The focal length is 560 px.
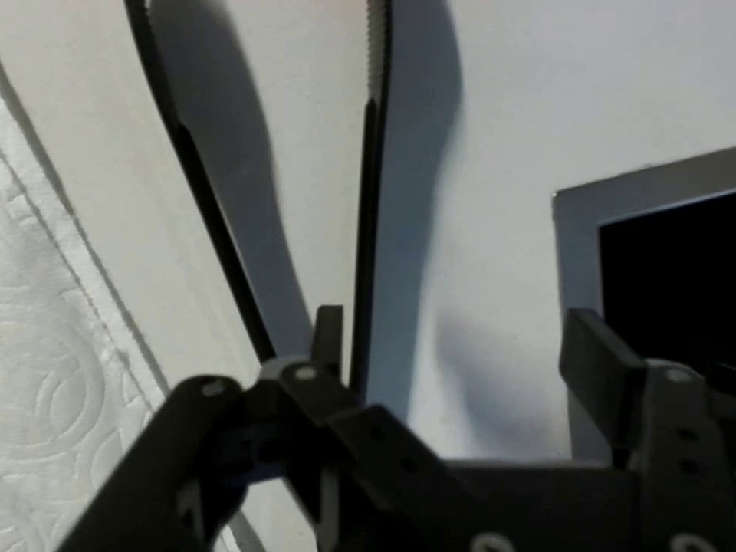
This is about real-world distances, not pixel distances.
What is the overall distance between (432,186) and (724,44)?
0.379 ft

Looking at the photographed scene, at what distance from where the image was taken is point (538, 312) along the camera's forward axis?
228mm

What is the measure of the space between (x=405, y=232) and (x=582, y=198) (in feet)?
0.223

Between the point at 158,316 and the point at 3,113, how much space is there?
8.0 cm

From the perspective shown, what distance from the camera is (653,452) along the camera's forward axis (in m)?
0.091

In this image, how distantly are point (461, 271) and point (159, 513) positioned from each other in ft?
0.507

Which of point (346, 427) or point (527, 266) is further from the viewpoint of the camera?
point (527, 266)

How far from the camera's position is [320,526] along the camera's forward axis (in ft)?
0.349

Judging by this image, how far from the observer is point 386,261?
8.23 inches

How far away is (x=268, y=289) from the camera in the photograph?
204 mm

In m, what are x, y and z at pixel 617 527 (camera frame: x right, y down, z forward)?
(0.037, 0.037, 0.084)

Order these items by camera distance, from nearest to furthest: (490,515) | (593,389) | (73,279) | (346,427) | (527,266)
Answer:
(490,515) < (346,427) < (593,389) < (73,279) < (527,266)

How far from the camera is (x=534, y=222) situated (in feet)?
0.706

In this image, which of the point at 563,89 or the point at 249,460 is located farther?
the point at 563,89

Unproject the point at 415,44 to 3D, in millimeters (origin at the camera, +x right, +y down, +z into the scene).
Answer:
(16, -76, 187)

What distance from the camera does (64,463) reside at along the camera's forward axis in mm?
206

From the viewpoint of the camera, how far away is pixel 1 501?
205 millimetres
